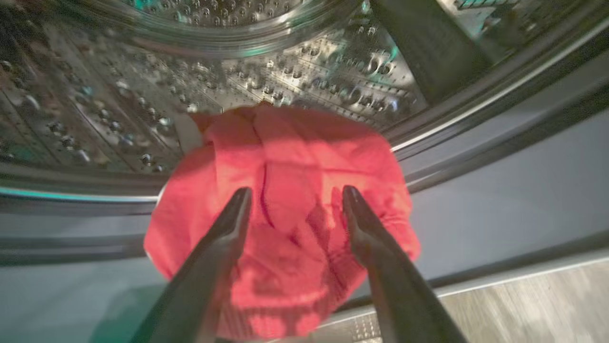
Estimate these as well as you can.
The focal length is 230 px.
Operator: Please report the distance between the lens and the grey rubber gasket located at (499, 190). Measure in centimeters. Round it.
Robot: The image puts the grey rubber gasket located at (499, 190) at a depth of 12 cm.
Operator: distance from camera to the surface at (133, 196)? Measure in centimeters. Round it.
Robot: The depth of the surface at (133, 196) is 13 cm.
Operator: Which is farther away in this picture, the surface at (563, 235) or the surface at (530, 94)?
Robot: From the camera's viewpoint, the farther of the surface at (563, 235) and the surface at (530, 94) is the surface at (530, 94).
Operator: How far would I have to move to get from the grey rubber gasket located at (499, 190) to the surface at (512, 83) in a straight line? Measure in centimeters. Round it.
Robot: As the crow flies, the grey rubber gasket located at (499, 190) to the surface at (512, 83) is 7 cm.
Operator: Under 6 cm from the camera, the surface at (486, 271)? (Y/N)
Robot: N
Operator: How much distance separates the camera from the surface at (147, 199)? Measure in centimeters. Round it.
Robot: The surface at (147, 199) is at a depth of 14 cm.
